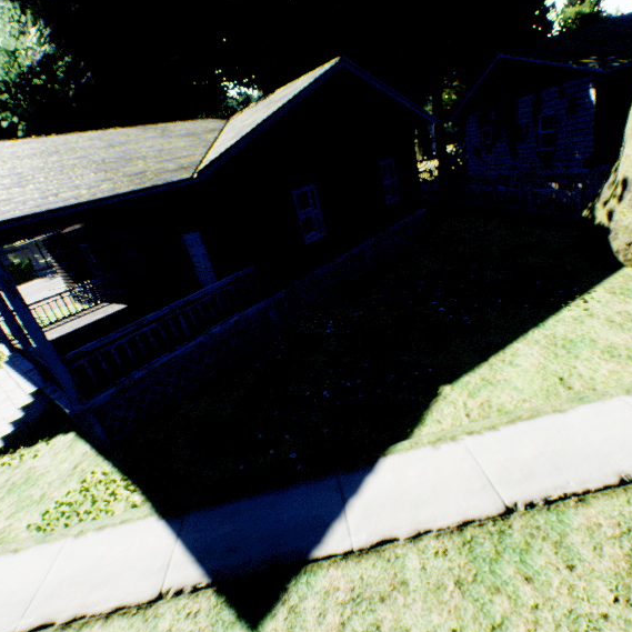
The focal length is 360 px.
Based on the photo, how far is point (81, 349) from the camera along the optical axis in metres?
6.53

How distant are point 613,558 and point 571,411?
2.04 meters

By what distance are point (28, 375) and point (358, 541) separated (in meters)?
9.64

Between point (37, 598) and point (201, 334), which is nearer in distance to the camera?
point (37, 598)

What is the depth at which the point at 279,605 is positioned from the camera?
3.59 metres

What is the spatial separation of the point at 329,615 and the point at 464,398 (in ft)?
12.1

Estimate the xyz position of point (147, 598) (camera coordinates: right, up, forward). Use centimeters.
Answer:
(-192, -319, 398)

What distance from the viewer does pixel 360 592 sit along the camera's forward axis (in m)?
3.54

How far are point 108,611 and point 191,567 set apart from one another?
0.96m

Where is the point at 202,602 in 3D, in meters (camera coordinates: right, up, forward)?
(-1.22, -3.07, 3.79)

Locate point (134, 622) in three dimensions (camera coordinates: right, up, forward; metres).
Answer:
(-1.95, -3.28, 3.76)

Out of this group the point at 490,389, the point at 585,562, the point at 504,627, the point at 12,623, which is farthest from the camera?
the point at 490,389

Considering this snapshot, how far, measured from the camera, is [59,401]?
7.05 meters

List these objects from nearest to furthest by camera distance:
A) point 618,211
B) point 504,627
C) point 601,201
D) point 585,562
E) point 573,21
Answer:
1. point 504,627
2. point 585,562
3. point 618,211
4. point 601,201
5. point 573,21

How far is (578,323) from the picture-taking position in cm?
700

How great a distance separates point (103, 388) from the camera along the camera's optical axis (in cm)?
730

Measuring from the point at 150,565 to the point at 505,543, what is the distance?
409 centimetres

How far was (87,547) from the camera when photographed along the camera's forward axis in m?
4.82

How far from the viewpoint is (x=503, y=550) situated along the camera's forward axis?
359 cm

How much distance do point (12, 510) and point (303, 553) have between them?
5.55 meters

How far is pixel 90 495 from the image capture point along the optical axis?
19.3ft

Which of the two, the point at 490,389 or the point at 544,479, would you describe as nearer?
the point at 544,479

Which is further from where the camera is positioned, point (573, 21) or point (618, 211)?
point (573, 21)
